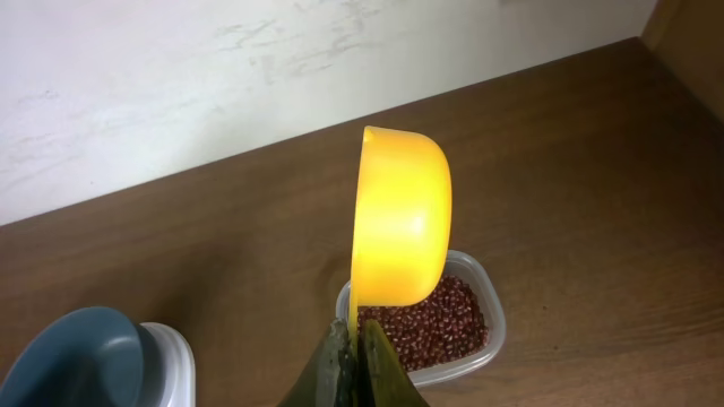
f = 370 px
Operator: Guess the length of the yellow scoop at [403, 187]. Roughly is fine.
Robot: 5 cm
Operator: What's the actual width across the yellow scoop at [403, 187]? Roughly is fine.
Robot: 3 cm
